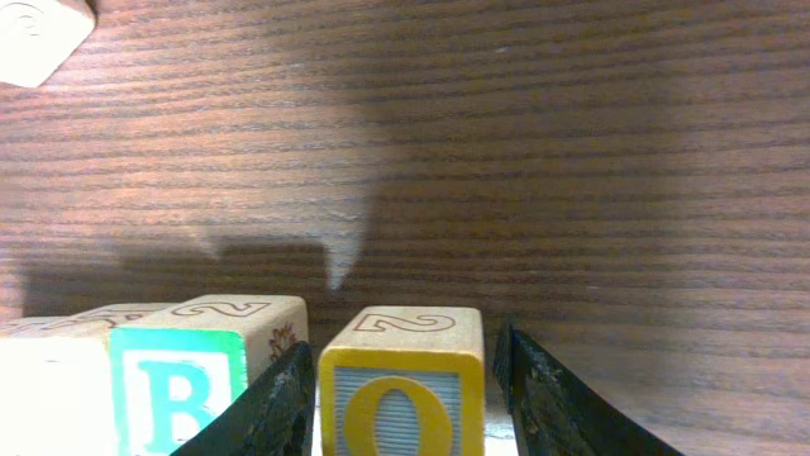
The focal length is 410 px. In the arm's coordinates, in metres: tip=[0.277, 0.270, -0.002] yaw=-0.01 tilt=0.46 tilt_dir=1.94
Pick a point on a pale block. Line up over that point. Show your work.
Pale block: at (55, 356)
Spot straight below the gripper: (400, 376)
Error right in the image ≈ -0.067 m
Error up in the image ≈ 0.008 m
Image right, in the arm's axes = (cos(yaw), sin(yaw)) = (cos(-0.01), sin(-0.01)) = (1.000, -0.010)
Image up, in the arm's axes = (-sin(yaw), cos(yaw)) = (0.010, 1.000)
Move = error right × image right + error up × image up = -0.067 × (1.000, -0.010) + 0.008 × (0.010, 1.000) = (-0.067, 0.009) m
Target = tip + move = (0.277, 0.270) + (-0.067, 0.009) = (0.210, 0.279) m
Distance to move = √((-0.067)² + 0.009²) = 0.068 m
Already lined up (within 0.02 m)? 0.068 ≥ 0.02, so no
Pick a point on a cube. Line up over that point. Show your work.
Cube: at (46, 25)
Spot straight below the gripper: (400, 376)
Error right in the image ≈ -0.090 m
Error up in the image ≈ 0.085 m
Image right, in the arm's axes = (cos(yaw), sin(yaw)) = (cos(-0.01), sin(-0.01)) = (1.000, -0.010)
Image up, in the arm's axes = (-sin(yaw), cos(yaw)) = (0.010, 1.000)
Move = error right × image right + error up × image up = -0.090 × (1.000, -0.010) + 0.085 × (0.010, 1.000) = (-0.089, 0.086) m
Target = tip + move = (0.277, 0.270) + (-0.089, 0.086) = (0.188, 0.356) m
Distance to move = √((-0.089)² + 0.086²) = 0.124 m
Already lined up (within 0.02 m)? 0.124 ≥ 0.02, so no
